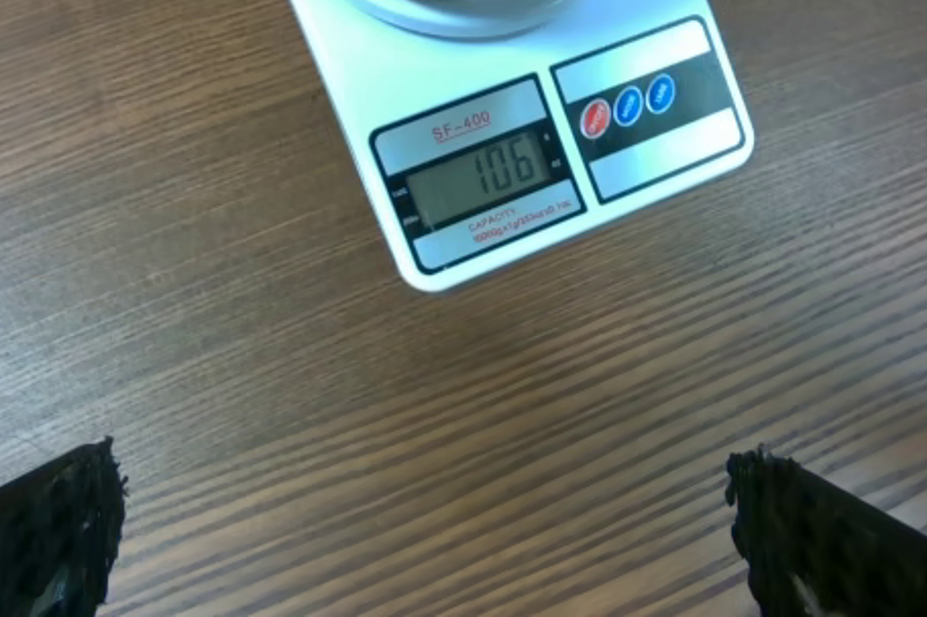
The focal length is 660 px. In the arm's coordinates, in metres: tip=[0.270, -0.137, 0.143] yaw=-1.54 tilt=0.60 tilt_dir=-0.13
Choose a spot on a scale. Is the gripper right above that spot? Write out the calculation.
Scale: pixel (538, 108)
Going straight down, the gripper lands at: (395, 397)
Error right in the picture ≈ 0.050 m
Error up in the picture ≈ 0.107 m
Picture right, in the arm's axes = (cos(yaw), sin(yaw)) = (cos(-1.54), sin(-1.54)) = (0.031, -1.000)
Picture up, in the arm's axes = (-sin(yaw), cos(yaw)) = (1.000, 0.031)
Move = error right · picture right + error up · picture up = 0.050 · (0.031, -1.000) + 0.107 · (1.000, 0.031) = (0.109, -0.047) m
New position = tip + move = (0.270, -0.137) + (0.109, -0.047) = (0.379, -0.184) m
Length of the move = √(0.109² + (-0.047)²) = 0.119 m
Lined up (within 0.02 m)? 0.119 ≥ 0.02, so no
